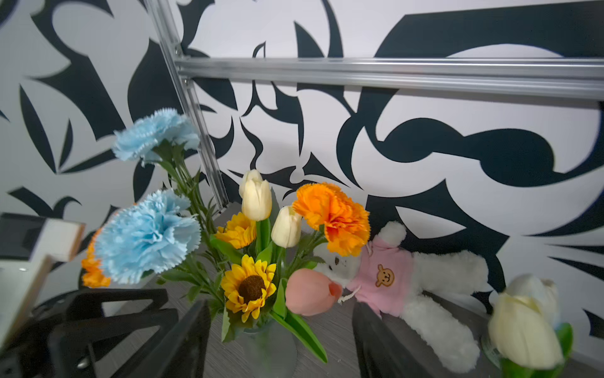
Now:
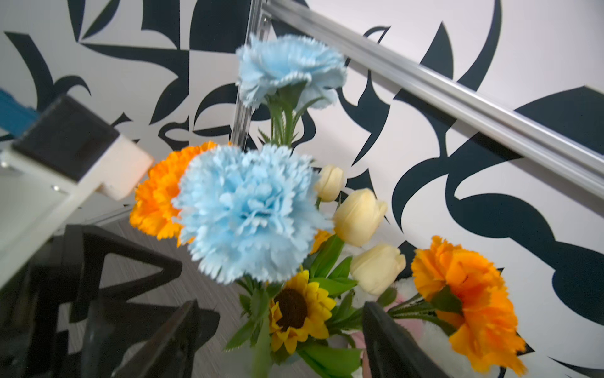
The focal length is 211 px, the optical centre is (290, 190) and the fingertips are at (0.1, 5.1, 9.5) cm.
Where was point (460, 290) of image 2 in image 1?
[323, 212]
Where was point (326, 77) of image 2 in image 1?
[179, 130]
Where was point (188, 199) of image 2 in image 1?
[101, 252]
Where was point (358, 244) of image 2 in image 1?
[265, 218]
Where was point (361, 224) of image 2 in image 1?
[252, 204]
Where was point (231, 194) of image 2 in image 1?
[120, 235]
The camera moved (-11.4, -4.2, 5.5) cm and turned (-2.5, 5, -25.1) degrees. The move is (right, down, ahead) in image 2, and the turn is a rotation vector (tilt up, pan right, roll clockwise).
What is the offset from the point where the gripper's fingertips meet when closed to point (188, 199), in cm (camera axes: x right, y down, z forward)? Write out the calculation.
Same point in image 1: (101, 252)
Lens distortion: small
Corrected for the turn = (101, 252) rotated by (2.5, -5, 25.1) degrees = (58, 150)
Shift in x = 58 − 188 = -130 px
Pixels from centre = 58 − 290 = -232 px
Depth = (focal length × move right − pixels from centre × move ahead) ÷ shift = (211 × (-11.4) − (-232) × 5.5) ÷ (-130) = (-2405.4 − (-1276)) ÷ (-130) = -1129.4 ÷ (-130) = 8.7 cm
Right of the camera = (x − centre x) × depth ÷ focal length = (188 − 290) × 8.7 ÷ 211 = -4.2 cm
Down from the camera = (y − centre y) × depth ÷ focal length = (199 − 190) × 8.7 ÷ 211 = 0.4 cm
From the fingertips = (right, down, depth) − fingertips = (-4.2, 0.4, 8.7) − (0.1, 5.1, 9.5) = (-4.3, -4.7, -0.8) cm
Between the fingers? no
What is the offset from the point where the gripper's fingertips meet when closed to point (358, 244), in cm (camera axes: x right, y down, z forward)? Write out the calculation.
Same point in image 1: (265, 218)
Lens distortion: small
Corrected for the turn = (265, 218) rotated by (2.5, -5, 25.1) degrees = (239, 192)
Shift in x = 239 − 358 = -119 px
Pixels from centre = 239 − 290 = -51 px
Depth = (focal length × move right − pixels from centre × move ahead) ÷ shift = (211 × (-11.4) − (-51) × 5.5) ÷ (-119) = (-2405.4 − (-280.5)) ÷ (-119) = -2124.9 ÷ (-119) = 17.9 cm
Right of the camera ≈ 5.8 cm
Down from the camera ≈ 4.3 cm
From the fingertips = (right, down, depth) − fingertips = (5.8, 4.3, 17.9) − (0.1, 5.1, 9.5) = (5.7, -0.8, 8.4) cm
Between the fingers? no
